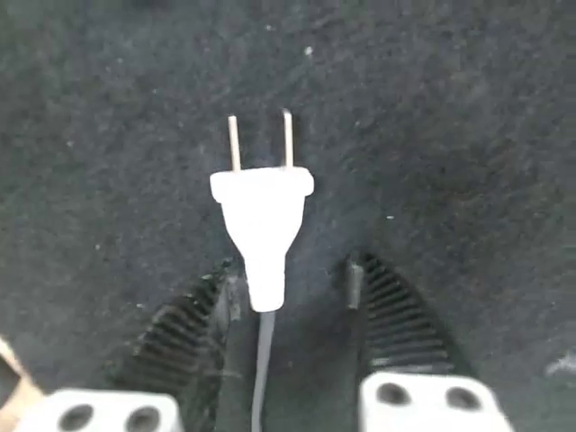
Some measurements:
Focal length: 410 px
How far away does the white two-prong plug near (262, 204) sit from the point where this was shot? Answer in cm. Roughly is fine.

10 cm

How far does the white two-prong plug near (262, 204) sit from the spot at (509, 67)? Answer in cm. Roughly is fine.

7 cm

Tell me: the spot at (41, 180) or the spot at (565, 306), which is nearer the camera?

the spot at (41, 180)

Is the spot at (325, 111) at less than 4 cm from the camera?

no

i need the depth for the spot at (509, 67)
Answer in cm. Roughly is fine.

10 cm

